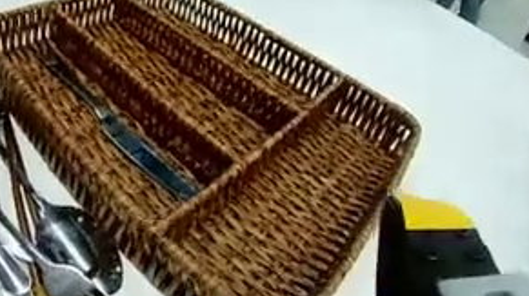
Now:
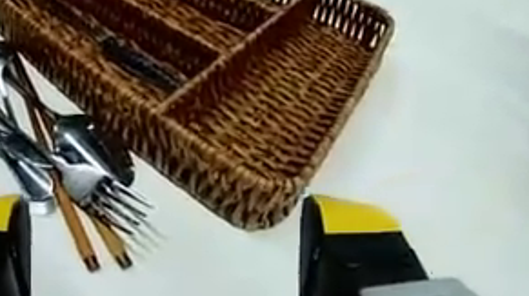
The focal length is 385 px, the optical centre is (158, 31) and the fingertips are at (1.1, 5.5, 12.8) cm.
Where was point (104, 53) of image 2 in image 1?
[104, 132]
